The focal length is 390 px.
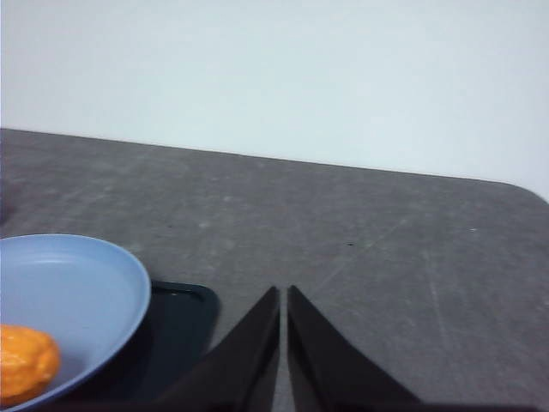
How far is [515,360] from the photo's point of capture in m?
0.334

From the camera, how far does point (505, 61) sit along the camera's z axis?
645 mm

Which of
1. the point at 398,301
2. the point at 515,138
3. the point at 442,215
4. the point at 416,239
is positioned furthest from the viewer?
the point at 515,138

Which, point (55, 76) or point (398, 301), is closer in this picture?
point (398, 301)

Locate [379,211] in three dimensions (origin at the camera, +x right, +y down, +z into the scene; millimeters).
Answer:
(147, 10, 580)

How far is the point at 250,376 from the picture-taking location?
73mm

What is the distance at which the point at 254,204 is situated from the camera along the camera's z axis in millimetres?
557

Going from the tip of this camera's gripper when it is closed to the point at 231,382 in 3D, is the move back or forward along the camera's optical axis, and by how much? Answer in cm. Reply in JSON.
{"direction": "back", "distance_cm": 5.3}

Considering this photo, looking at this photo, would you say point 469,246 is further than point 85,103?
No

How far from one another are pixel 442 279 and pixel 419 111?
364mm

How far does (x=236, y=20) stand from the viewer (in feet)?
2.088

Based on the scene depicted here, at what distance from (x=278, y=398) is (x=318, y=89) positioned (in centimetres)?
53.1

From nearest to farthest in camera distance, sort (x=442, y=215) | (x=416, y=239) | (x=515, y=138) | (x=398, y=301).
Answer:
(x=398, y=301), (x=416, y=239), (x=442, y=215), (x=515, y=138)

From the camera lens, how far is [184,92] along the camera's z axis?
2.267ft

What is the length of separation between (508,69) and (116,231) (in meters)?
0.658

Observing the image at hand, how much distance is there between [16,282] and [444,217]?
1.770 feet

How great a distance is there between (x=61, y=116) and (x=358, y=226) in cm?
57.9

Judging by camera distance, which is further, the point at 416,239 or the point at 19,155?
the point at 19,155

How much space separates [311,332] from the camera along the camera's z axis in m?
0.089

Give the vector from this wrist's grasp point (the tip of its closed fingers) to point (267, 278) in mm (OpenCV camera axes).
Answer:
(-16, 47, 280)

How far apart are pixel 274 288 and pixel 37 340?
0.200 metres

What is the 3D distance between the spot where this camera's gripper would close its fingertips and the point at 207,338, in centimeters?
21.6

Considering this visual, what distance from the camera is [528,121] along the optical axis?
27.09 inches

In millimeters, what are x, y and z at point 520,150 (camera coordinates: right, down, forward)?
(439, -100, 714)

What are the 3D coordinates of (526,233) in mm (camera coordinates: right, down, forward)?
(355, 41, 563)

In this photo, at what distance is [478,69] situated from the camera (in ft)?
2.143

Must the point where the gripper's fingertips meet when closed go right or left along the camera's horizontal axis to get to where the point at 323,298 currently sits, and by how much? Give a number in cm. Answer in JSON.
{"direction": "right", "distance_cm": 4.1}
